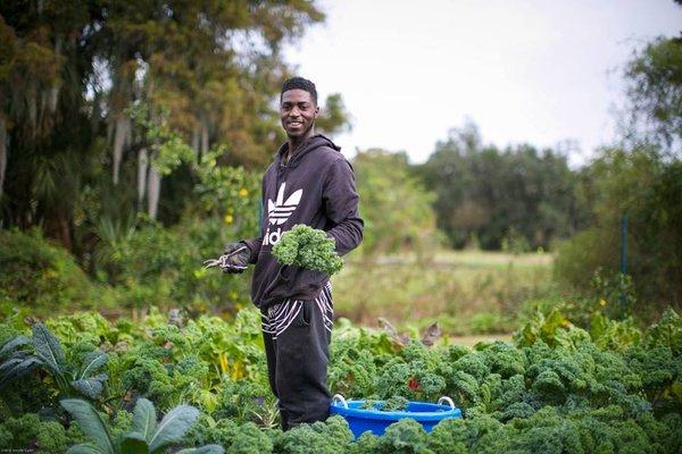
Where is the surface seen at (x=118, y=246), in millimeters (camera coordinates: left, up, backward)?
(3098, -277, -12008)

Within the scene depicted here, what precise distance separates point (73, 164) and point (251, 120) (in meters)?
3.18

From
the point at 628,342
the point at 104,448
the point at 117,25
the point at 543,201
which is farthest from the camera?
the point at 543,201

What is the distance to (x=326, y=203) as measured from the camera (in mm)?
4258

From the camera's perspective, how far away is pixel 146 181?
1568 cm

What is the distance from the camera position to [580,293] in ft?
36.9

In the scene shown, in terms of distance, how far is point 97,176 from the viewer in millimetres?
14781

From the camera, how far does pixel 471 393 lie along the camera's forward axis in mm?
4746

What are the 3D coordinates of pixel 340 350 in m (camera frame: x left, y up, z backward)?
(0.00, -0.84, -5.85)

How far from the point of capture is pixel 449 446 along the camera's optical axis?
3562 mm

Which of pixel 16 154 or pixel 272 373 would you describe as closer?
pixel 272 373

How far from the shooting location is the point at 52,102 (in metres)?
12.8

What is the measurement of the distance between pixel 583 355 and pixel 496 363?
0.53 metres

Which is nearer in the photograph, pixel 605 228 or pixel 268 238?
pixel 268 238

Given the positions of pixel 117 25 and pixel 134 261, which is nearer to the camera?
pixel 134 261

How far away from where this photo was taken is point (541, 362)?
508 cm

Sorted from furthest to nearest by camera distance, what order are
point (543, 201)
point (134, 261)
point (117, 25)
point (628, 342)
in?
point (543, 201) > point (117, 25) > point (134, 261) > point (628, 342)

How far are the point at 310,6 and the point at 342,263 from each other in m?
12.1

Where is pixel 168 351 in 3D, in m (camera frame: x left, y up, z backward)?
(1.05, -0.76, -5.27)

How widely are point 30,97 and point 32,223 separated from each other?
283 cm

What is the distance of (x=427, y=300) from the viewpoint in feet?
50.8

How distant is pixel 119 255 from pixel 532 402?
25.2ft

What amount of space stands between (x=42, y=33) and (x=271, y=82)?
4273mm
